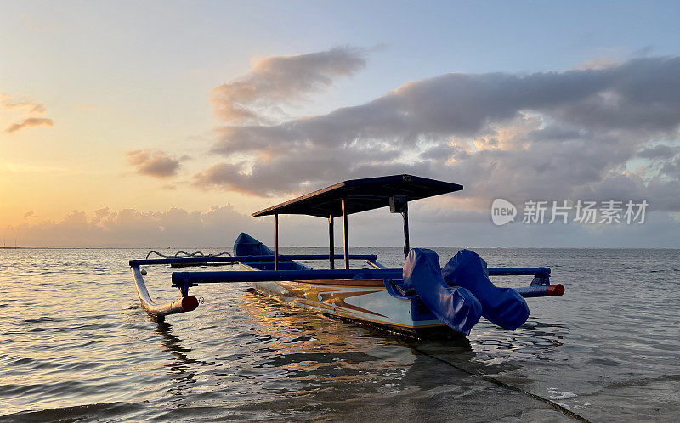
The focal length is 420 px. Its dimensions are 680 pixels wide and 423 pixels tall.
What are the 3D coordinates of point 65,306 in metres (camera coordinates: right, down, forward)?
(-9.85, 3.41, 15.20)

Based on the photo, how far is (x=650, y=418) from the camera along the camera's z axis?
4430mm

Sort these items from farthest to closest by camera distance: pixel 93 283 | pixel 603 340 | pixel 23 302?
pixel 93 283 → pixel 23 302 → pixel 603 340

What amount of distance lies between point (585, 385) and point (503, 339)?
3.11 m

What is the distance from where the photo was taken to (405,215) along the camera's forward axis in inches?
441

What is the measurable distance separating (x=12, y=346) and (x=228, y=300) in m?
8.32

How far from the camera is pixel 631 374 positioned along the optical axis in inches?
247

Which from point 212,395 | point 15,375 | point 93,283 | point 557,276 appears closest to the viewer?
point 212,395

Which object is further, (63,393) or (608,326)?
(608,326)

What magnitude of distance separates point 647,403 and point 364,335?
5.10 metres

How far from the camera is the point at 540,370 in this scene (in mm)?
6387

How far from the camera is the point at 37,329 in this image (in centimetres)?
1088

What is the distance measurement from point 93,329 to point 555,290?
1129 cm

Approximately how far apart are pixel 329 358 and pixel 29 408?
4.15 metres

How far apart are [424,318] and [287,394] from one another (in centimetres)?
346

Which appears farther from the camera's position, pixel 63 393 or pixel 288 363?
pixel 288 363

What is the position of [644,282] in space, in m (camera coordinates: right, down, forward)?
(19.71, 4.59, 27.38)

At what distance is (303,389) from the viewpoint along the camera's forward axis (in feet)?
18.3

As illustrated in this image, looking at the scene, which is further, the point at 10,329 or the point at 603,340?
the point at 10,329

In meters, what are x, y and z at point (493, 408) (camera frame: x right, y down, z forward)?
(1.71, 2.20, 4.71)

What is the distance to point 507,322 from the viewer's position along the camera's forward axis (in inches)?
274

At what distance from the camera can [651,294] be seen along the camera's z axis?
19.8 meters

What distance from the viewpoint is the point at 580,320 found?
11.6 meters
